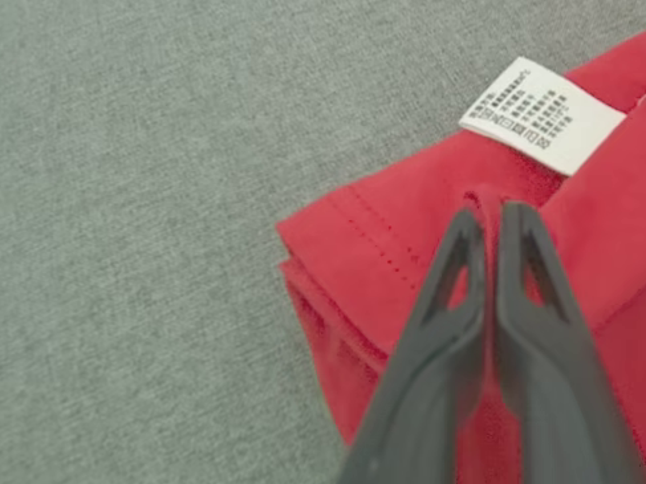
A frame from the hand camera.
hey which is further back, the spot at column 326, row 126 or the spot at column 292, row 456 -> The spot at column 326, row 126.
depth of the spot at column 45, row 309 -> 17.2 centimetres.
Find the depth of the spot at column 437, row 24. -> 18.6 centimetres.
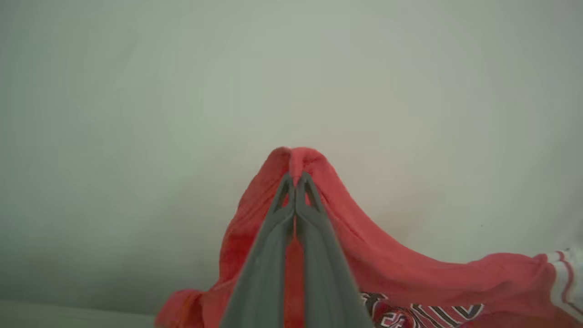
hey which is further back, the spot at column 292, row 111 or the spot at column 98, row 55 -> The spot at column 98, row 55.
depth of the spot at column 95, row 56 -> 25.0 centimetres.
Find the depth of the spot at column 364, row 84. -> 21.9 centimetres.
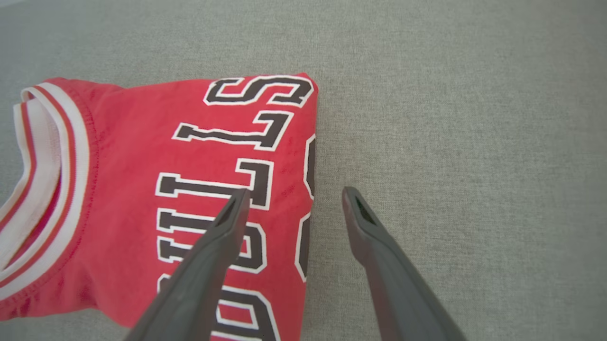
depth of the spot at column 104, row 208 -> 13.4 centimetres.
Find the depth of the spot at column 480, row 279. -> 13.3 centimetres.
